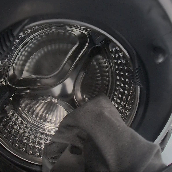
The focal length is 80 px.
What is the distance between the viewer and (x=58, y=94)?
301 millimetres

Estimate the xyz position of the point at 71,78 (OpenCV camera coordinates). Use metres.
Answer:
(-0.058, -0.031, 0.296)

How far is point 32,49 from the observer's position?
0.24m

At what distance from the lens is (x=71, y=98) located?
0.32 meters

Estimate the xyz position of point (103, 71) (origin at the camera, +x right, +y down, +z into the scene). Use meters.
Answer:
(0.086, -0.069, 0.352)

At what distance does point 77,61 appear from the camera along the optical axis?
29.4 centimetres

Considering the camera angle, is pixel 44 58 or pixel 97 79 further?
pixel 97 79

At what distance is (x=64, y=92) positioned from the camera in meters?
0.30

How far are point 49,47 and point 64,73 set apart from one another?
0.12 meters

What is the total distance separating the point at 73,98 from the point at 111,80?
19.8cm

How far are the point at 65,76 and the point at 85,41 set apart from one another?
0.17 metres

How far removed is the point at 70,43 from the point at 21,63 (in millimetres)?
214

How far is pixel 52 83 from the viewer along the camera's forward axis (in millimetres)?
279

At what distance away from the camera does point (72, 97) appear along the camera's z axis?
32.1cm

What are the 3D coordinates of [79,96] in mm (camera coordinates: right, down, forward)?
(-27, 48, 333)

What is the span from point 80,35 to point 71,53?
0.289 feet

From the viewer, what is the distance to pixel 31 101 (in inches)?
11.29

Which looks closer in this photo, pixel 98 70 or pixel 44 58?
pixel 44 58

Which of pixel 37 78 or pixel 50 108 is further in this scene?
pixel 50 108

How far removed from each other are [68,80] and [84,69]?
8.6 cm

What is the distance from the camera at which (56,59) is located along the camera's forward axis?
0.899 feet
